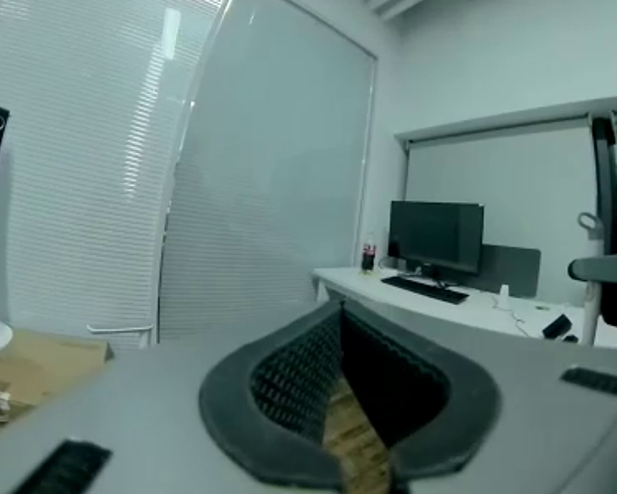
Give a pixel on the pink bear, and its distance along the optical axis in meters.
I can't spot any pink bear.
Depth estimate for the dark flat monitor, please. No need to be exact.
1.3 m.
